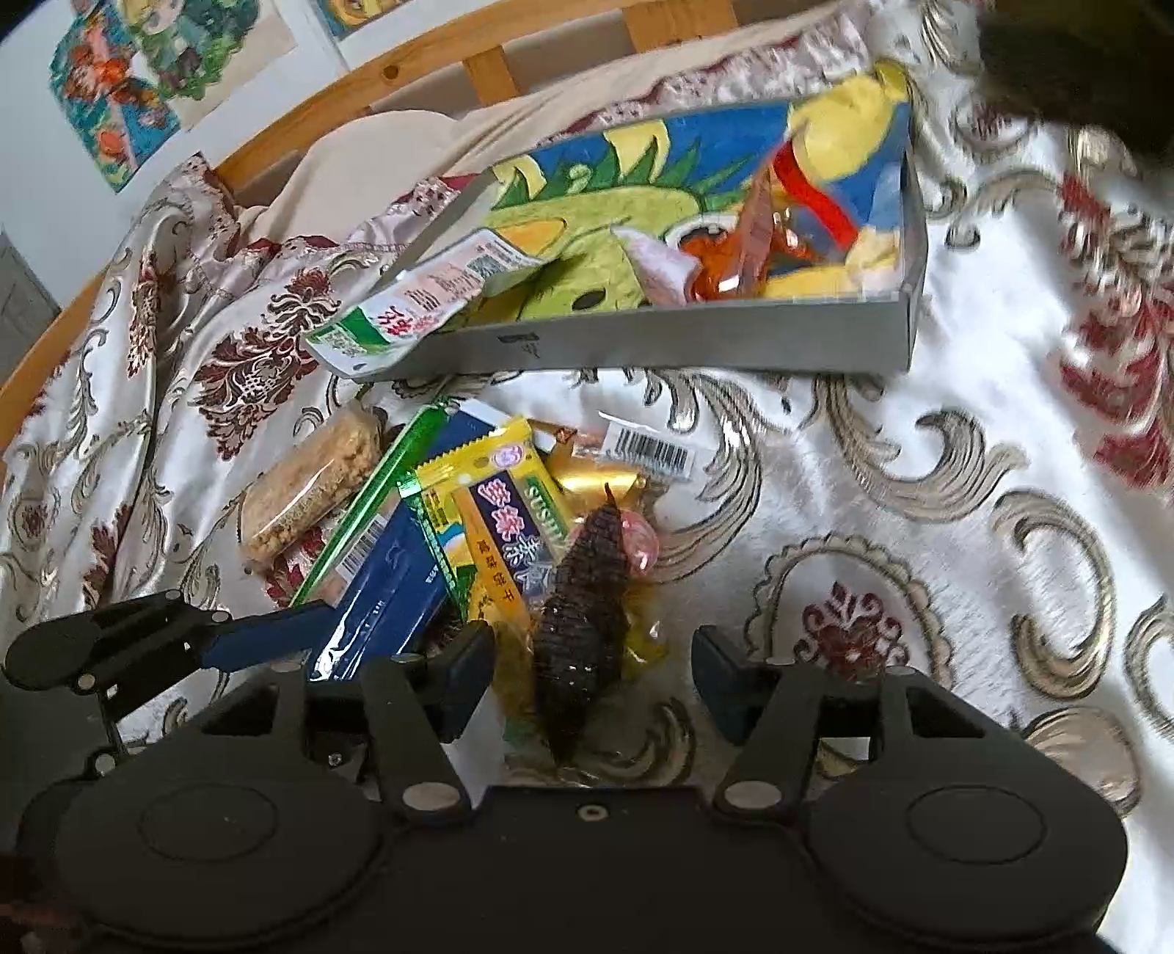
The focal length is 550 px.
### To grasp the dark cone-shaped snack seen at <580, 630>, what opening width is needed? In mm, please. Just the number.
26

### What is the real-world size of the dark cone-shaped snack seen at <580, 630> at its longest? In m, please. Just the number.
0.084

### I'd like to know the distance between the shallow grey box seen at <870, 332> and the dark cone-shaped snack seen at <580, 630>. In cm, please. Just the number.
13.7

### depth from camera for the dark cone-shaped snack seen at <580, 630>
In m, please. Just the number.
0.161

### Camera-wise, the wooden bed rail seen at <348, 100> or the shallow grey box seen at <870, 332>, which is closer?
shallow grey box

